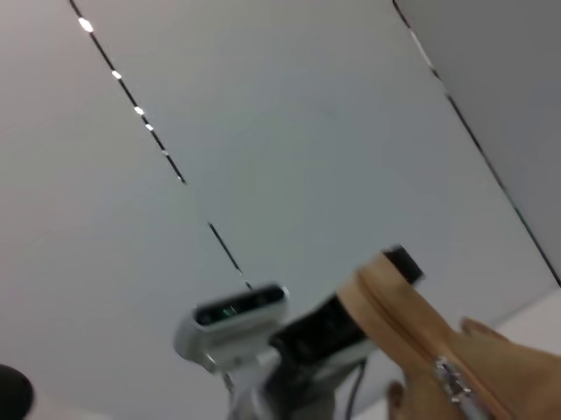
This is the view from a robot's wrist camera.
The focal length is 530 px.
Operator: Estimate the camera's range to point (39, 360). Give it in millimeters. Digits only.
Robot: 824
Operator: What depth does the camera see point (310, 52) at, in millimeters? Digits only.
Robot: 806
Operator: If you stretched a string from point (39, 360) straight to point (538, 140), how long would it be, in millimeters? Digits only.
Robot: 792
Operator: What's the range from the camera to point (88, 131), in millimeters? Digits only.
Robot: 798
